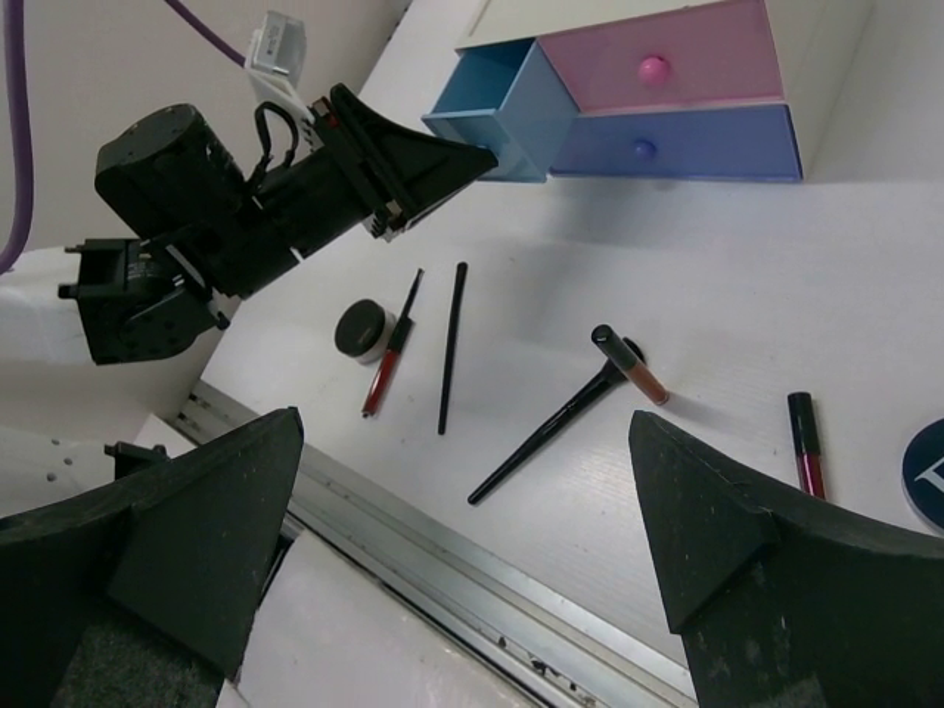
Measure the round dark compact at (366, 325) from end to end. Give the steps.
Real size ≈ 5.9 cm
Edges: (351, 356), (377, 303)
Apparent size = √((377 − 351)² + (356 − 303)²) = 59 px
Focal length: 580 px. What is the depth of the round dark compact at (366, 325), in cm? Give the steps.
Depth = focal length × real size / apparent size = 580 × 5.9 / 59 = 58.0 cm
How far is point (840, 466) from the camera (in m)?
0.327
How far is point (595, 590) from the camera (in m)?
0.376
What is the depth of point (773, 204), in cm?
41.6
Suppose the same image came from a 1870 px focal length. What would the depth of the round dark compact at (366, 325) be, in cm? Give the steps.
Depth = focal length × real size / apparent size = 1870 × 5.9 / 59 = 187.0 cm
